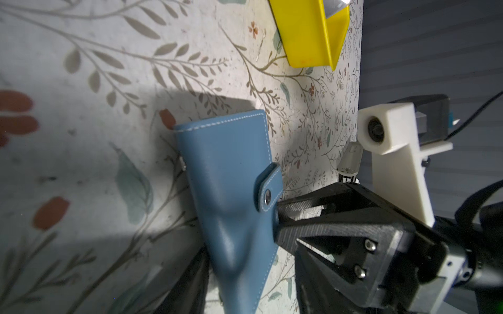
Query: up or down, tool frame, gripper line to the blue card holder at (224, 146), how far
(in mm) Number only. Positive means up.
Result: +55
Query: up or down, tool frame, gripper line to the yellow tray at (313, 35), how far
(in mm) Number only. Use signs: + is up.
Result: +105
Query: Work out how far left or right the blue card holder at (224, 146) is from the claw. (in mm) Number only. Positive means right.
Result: -12
